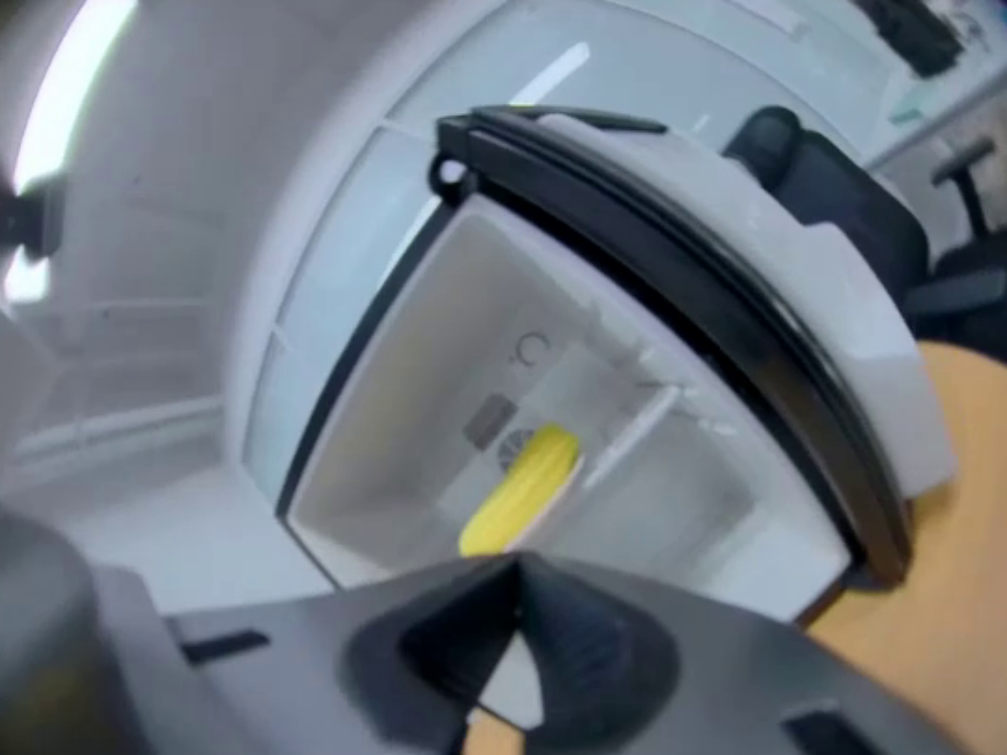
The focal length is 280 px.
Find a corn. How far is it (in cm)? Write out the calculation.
Position in the image: (521, 487)
Opposite edges: (501, 482), (540, 512)
Apparent size = √((540 - 501)² + (512 - 482)²) = 49 px
Physical size ≈ 4.2 cm
Distance = focal length × physical size / apparent size = 280 × 4.2 / 49 = 24.0 cm
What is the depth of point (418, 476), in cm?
43.4
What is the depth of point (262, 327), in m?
1.086
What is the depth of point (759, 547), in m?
0.225
